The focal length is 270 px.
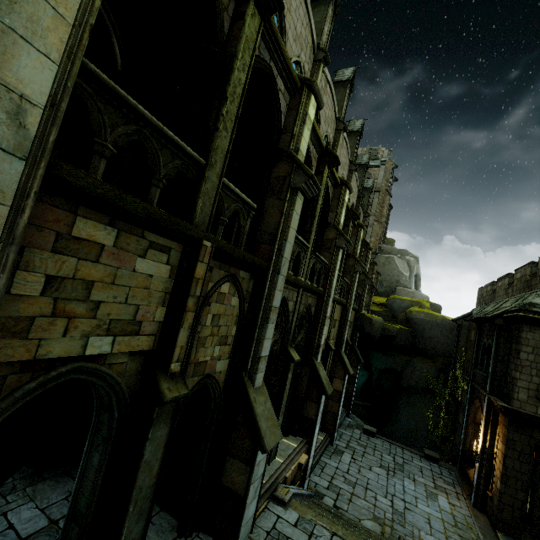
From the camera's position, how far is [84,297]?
3.43 meters

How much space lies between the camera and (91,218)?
335cm

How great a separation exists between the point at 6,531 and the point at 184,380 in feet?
17.1

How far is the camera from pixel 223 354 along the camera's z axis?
253 inches

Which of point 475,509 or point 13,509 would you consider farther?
point 475,509

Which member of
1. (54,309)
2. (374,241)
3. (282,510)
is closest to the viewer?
(54,309)

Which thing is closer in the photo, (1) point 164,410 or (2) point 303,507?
(1) point 164,410

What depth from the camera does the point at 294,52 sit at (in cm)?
1349

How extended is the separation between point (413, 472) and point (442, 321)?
45.1ft

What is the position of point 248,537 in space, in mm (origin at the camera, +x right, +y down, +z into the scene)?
(-532, 6624, 6676)

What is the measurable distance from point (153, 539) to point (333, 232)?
1184cm

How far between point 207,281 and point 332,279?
824cm

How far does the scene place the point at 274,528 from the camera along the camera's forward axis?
7125mm

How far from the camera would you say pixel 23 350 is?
2.95m

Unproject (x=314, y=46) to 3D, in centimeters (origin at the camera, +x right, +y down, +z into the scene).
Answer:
(248, -1251, 1514)

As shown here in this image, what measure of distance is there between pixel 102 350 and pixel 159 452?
218cm

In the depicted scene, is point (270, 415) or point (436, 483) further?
point (436, 483)

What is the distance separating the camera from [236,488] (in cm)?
643

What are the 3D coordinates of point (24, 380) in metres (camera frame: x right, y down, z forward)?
(-2.77, 1.25, 3.05)

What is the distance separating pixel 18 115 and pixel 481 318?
22.3 metres

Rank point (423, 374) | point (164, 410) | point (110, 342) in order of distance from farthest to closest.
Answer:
point (423, 374) > point (164, 410) > point (110, 342)

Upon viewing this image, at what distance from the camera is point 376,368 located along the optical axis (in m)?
27.2

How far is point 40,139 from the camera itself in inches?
100.0
